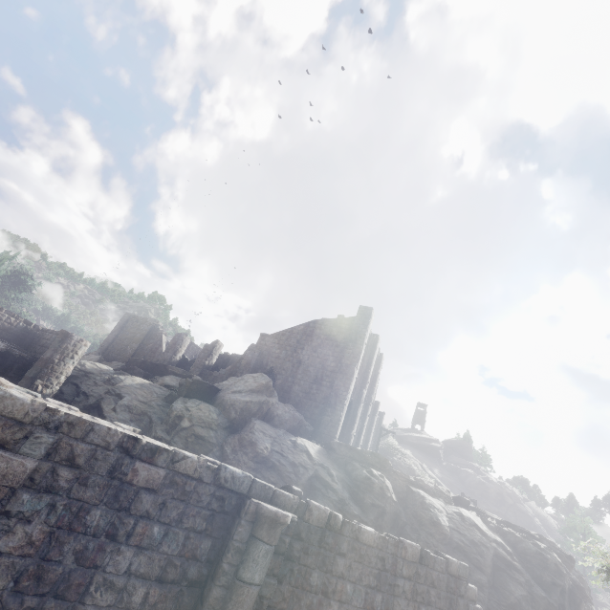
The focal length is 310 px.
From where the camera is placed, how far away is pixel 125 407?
62.7 ft

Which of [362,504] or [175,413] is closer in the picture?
[362,504]

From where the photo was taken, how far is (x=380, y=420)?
41.1m

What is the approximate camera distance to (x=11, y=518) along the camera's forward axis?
469 cm

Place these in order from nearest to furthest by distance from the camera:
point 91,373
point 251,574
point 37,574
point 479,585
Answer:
point 37,574 < point 251,574 < point 479,585 < point 91,373

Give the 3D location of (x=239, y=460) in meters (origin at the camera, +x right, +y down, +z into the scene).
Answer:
(-3.46, 8.27, 16.10)

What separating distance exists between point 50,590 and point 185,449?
498 inches

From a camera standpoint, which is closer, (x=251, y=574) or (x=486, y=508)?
(x=251, y=574)

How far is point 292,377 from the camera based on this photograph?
1080 inches

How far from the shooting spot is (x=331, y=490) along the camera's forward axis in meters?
16.3

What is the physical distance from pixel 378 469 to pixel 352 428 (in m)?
8.11

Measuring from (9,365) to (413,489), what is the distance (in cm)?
2708

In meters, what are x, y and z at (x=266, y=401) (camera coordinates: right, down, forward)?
(-2.56, 6.45, 20.19)

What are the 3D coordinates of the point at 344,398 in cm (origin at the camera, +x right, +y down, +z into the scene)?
(319, 762, 2457)

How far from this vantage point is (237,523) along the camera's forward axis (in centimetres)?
614

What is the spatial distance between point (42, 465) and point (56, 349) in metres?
17.1

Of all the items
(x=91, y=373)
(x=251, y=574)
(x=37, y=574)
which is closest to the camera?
(x=37, y=574)

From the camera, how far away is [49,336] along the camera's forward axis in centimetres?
2024

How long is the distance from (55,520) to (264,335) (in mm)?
25981

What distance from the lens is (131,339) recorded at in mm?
36195

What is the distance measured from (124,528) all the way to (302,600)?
4322 millimetres

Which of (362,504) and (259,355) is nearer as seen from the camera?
(362,504)

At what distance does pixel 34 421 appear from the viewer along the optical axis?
16.6 feet
